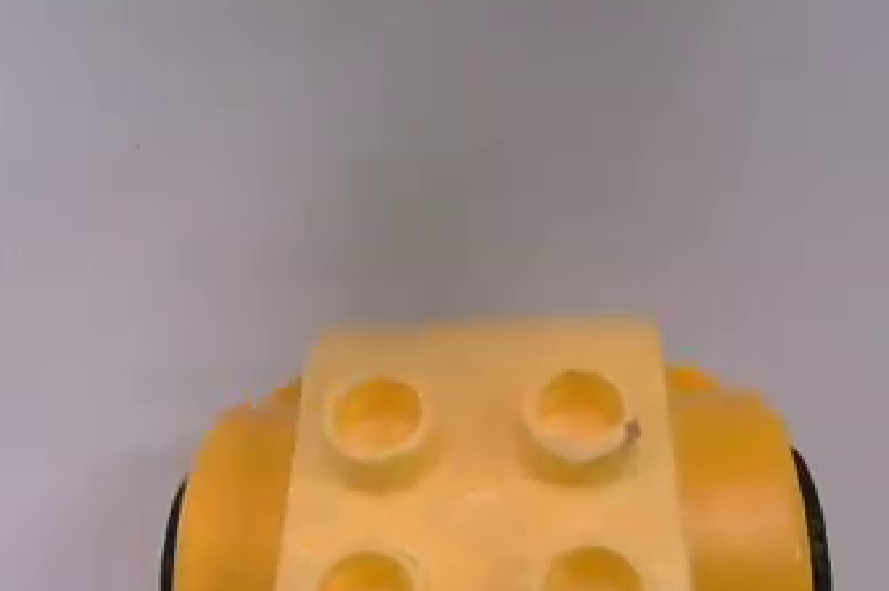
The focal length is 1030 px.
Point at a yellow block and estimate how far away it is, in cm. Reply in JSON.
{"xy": [486, 565], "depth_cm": 7.9}
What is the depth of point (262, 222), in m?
0.160
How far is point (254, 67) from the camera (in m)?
0.186
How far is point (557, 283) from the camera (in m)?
0.149
